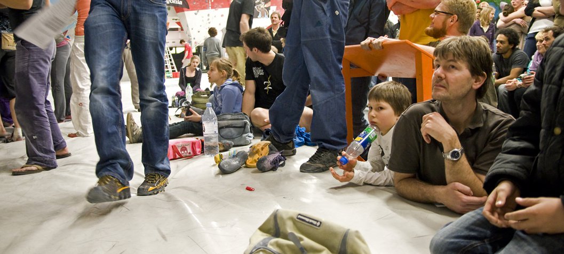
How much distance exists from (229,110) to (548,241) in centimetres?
291

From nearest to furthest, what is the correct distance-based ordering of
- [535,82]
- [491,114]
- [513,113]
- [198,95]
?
[535,82] → [491,114] → [513,113] → [198,95]

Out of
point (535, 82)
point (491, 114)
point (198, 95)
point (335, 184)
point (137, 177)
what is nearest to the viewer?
point (535, 82)

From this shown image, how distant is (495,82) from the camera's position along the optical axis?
393 cm

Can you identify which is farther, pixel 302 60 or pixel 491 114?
pixel 302 60

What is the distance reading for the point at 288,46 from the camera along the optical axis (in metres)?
2.47

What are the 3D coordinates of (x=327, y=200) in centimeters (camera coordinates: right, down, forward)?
(20, 33, 181)

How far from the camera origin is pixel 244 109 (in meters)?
3.71

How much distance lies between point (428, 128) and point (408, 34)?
122 centimetres

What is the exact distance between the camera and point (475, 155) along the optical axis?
1.58m

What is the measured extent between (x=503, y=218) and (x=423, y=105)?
2.43 feet

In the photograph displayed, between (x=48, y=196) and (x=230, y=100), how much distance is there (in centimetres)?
180

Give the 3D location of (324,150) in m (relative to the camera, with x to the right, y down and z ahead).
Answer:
(0.25, 0.13, 2.37)

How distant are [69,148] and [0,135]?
1.11 m

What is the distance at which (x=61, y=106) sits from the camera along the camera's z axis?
4.73 metres

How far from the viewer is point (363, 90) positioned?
308 cm

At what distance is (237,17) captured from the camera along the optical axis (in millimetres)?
5254

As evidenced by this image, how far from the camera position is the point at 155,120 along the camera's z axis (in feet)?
6.40

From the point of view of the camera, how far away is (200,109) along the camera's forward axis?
174 inches

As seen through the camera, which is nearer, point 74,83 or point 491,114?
point 491,114

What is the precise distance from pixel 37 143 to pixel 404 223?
7.57 ft

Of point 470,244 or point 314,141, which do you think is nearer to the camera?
point 470,244

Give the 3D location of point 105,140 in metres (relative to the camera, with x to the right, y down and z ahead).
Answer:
(-0.77, 0.06, 1.76)
